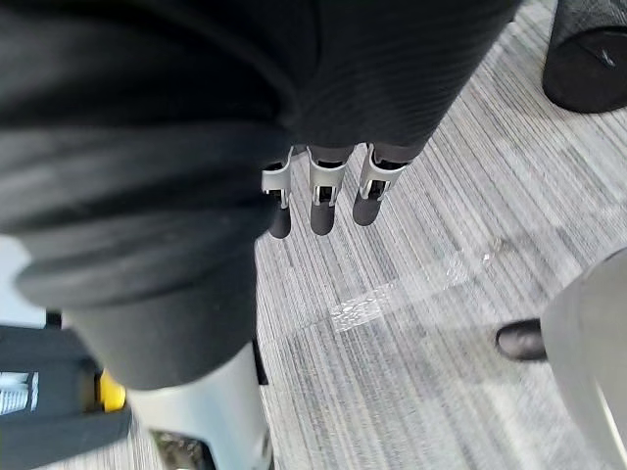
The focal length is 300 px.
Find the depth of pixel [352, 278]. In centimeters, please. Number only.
61.2
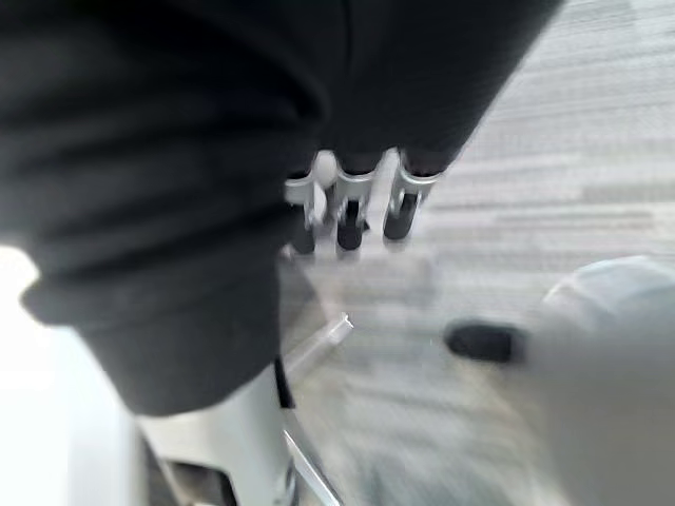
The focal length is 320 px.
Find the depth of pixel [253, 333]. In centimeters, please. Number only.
6.3
